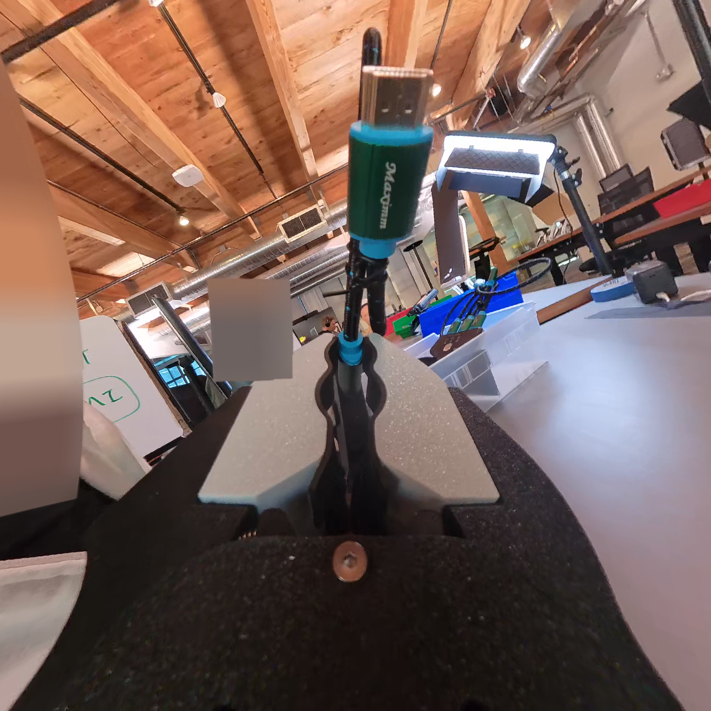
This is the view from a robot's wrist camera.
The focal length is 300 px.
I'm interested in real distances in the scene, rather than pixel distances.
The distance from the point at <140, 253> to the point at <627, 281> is 16 feet.
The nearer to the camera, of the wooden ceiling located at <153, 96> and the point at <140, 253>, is the wooden ceiling located at <153, 96>.
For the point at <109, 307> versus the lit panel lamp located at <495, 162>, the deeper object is the point at <109, 307>.
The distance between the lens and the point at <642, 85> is 13 feet.
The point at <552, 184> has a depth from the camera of 12 feet.
